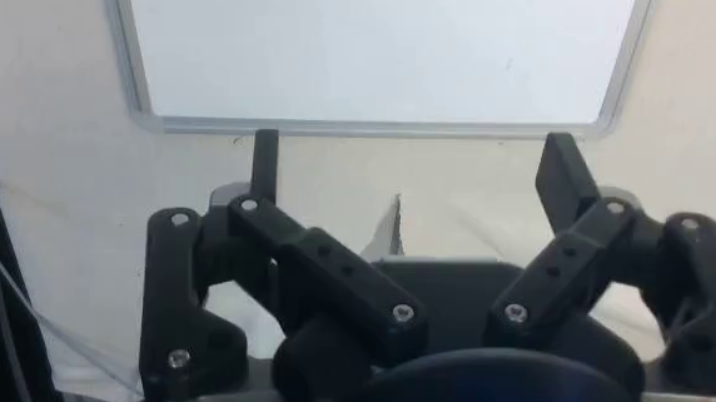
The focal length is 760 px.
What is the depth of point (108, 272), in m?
0.78
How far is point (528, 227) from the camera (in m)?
0.70
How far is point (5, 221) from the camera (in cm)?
73.0
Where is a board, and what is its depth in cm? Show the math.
Pixel: (391, 25)
Edge pixels: (115, 36), (639, 36)
Size in the image = 639 - 115 = 524 px
True size ~ 39.0 cm
Distance from the camera = focal length * true size / size in the image = 760 * 39.0 / 524 = 56.6 cm
